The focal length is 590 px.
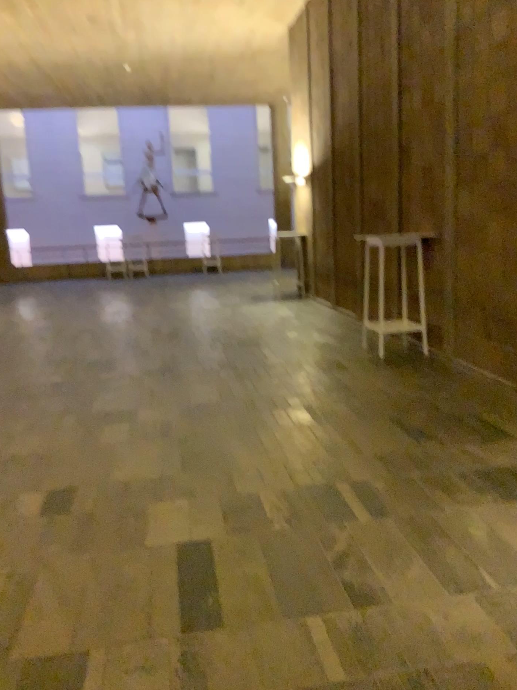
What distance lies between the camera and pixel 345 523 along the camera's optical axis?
2.75 meters

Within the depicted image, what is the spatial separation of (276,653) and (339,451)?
1.75 metres

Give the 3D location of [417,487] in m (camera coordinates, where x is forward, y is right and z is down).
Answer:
(3.08, 0.82, 0.74)

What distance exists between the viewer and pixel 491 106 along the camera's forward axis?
4.61 metres

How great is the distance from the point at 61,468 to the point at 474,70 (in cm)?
426

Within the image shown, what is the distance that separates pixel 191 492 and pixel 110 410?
1658 mm

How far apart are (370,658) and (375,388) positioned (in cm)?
310

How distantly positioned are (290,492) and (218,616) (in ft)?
3.39

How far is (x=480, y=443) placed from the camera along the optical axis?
3622mm

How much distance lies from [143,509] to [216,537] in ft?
1.57

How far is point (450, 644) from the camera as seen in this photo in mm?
1930

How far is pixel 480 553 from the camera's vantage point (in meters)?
2.46

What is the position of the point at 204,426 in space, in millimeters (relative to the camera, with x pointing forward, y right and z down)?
(4128, -374, 569)

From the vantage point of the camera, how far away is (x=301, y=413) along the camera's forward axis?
14.2 feet

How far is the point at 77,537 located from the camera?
2.73 metres

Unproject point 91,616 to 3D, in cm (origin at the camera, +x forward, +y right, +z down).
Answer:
(216, -60, 99)

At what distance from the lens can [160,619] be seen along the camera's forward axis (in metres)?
2.12

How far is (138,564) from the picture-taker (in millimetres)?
2477
